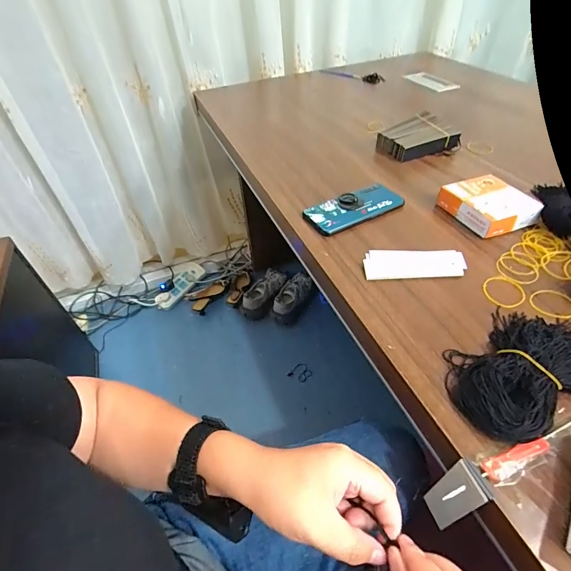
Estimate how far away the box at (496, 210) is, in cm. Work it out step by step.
Edge pixels: (445, 184), (525, 227)
Real size ~ 13.9 cm
Size in the image = sqrt((525 - 445)**2 + (227 - 184)**2) = 91 px
Focal length ~ 340 px
Depth = focal length * real size / size in the image = 340 * 13.9 / 91 = 51.9 cm
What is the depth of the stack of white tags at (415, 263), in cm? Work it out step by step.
Edge pixels: (362, 265), (465, 261)
Real size ~ 13.9 cm
Size in the image = sqrt((465 - 362)**2 + (265 - 261)**2) = 103 px
Depth = focal length * real size / size in the image = 340 * 13.9 / 103 = 45.9 cm
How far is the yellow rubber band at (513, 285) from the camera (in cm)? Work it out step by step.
Edge pixels: (482, 292), (525, 292)
Real size ~ 5.3 cm
Size in the image = 525 - 482 = 43 px
Depth = focal length * real size / size in the image = 340 * 5.3 / 43 = 41.9 cm
